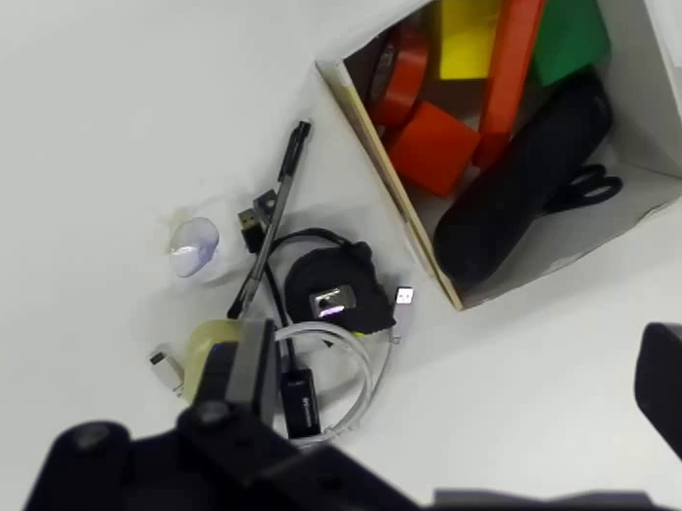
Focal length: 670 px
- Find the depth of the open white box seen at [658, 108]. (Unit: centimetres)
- It's roughly 42.5 cm from the lens.
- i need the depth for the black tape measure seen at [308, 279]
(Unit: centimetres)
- About 47.9 cm.
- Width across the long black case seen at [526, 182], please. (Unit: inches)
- Somewhere near 1.8 in.
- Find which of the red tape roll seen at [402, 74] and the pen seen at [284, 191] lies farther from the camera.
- The more distant is the pen.
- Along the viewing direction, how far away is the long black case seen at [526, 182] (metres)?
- The camera is 0.427 m from the long black case seen at [526, 182].
